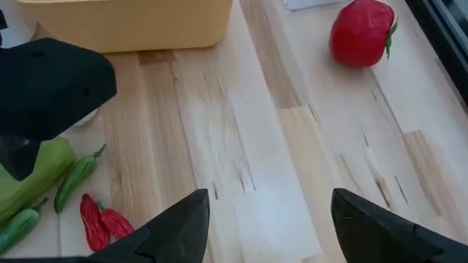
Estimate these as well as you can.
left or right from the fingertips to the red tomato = right
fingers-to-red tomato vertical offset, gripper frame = up: 7.6cm
